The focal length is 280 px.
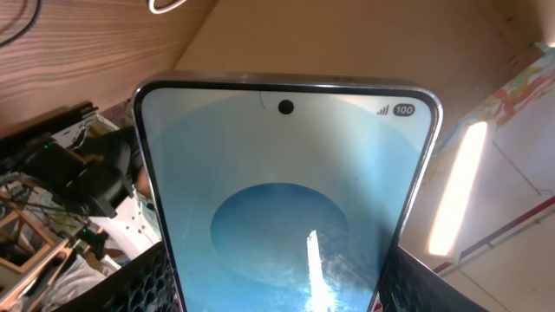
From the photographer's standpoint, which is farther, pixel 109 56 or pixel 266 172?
pixel 109 56

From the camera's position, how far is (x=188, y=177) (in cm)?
7.4

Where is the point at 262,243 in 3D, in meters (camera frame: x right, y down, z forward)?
(-0.005, 0.026, 0.084)

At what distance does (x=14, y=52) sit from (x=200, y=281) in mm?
367

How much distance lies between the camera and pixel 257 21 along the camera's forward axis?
80.0 cm

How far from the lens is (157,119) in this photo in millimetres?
67

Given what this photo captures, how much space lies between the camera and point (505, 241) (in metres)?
2.16

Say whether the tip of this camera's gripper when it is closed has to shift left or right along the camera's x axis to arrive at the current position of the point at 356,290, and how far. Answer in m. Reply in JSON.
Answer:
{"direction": "right", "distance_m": 0.027}

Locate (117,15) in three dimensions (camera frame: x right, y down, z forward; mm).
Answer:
(-239, -212, 415)

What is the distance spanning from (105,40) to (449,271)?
8.960 feet

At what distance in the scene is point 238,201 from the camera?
7.7cm

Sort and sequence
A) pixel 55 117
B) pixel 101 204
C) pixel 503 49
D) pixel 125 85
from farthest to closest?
pixel 503 49 > pixel 125 85 > pixel 55 117 > pixel 101 204

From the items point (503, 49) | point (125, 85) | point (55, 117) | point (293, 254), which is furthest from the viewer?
point (503, 49)

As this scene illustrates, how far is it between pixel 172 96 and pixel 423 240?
2534mm

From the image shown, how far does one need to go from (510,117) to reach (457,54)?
1969mm

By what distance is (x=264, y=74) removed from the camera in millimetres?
66

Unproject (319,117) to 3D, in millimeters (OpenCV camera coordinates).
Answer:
(10, -9, 65)

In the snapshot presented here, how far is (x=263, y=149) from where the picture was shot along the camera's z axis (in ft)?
0.23

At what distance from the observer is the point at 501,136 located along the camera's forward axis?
2.22 meters

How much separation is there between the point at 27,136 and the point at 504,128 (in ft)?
9.31

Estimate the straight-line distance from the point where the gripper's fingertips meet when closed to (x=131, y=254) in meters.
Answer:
0.50

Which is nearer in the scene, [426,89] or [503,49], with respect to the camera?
[426,89]

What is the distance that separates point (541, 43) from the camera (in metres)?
0.70

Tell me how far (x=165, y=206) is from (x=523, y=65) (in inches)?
40.89

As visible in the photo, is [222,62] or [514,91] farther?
[514,91]

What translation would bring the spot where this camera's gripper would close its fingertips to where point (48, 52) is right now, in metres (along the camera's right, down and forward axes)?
(-0.283, -0.163, 0.249)

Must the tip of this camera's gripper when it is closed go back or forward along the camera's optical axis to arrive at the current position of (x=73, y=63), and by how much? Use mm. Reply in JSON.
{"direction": "forward", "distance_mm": 310}
